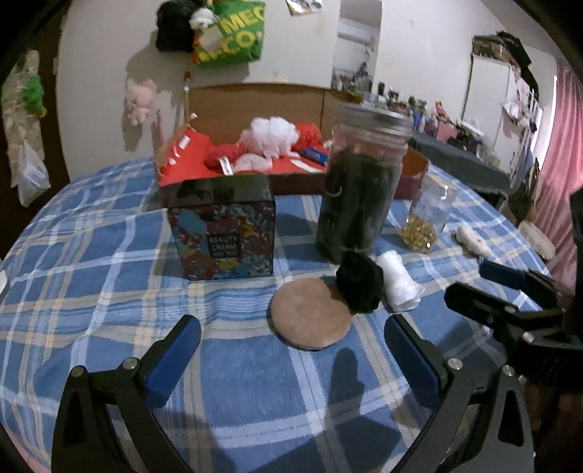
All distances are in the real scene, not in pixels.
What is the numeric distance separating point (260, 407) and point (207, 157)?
32.6 cm

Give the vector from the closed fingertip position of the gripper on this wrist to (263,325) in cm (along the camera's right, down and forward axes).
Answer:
(-1.8, 1.2, 0.6)

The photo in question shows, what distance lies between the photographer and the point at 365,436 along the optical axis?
8.6 cm

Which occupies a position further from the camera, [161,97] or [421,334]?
[161,97]

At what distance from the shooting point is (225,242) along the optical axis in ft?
0.466

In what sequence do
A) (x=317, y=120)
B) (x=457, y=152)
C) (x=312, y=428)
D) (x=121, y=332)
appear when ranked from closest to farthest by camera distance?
(x=312, y=428) → (x=121, y=332) → (x=317, y=120) → (x=457, y=152)

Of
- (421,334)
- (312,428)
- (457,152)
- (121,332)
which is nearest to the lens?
(312,428)

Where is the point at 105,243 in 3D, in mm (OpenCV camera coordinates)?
(-196, -10, 174)

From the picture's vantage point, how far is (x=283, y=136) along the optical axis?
331 millimetres

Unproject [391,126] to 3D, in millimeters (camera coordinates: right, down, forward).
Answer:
(61, -78, 112)

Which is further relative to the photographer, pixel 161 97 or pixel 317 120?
pixel 161 97

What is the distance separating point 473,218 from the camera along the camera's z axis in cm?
29.7

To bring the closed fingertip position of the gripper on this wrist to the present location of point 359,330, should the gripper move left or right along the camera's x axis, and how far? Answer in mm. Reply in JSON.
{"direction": "right", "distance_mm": 46}

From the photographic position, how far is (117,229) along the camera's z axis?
189 millimetres

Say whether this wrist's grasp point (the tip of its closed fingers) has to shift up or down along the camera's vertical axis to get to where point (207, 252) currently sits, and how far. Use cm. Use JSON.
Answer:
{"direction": "up", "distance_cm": 3.5}

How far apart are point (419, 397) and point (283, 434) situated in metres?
0.070

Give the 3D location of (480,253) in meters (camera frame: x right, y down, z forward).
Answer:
(0.238, 0.001, 0.209)

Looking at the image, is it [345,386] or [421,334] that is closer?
[345,386]

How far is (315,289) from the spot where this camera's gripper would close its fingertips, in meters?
0.029

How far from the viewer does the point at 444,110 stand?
115.5 centimetres

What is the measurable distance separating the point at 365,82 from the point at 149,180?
1402 mm

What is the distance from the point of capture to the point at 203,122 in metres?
0.366

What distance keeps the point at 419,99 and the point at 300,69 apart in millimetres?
817

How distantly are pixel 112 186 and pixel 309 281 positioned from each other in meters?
0.358

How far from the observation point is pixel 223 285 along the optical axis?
0.157 m

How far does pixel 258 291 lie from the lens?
15.6cm

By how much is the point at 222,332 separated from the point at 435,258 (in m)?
0.216
